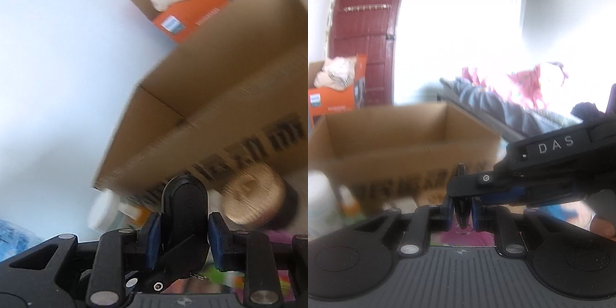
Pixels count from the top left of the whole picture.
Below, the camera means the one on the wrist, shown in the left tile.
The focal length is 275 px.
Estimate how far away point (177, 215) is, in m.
0.127
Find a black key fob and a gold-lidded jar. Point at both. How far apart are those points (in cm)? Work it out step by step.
Black key fob: at (185, 215), depth ≈ 12.7 cm
Gold-lidded jar: at (255, 197), depth ≈ 21.0 cm
Difference across the image ≈ 5.5 cm
Depth difference = 21.0 - 12.7 = 8.3 cm
Total distance = √(difference across the image² + depth difference²) = √(5.5² + 8.3²) = 10.0 cm
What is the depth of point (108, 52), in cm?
120.5
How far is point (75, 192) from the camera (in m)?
0.900
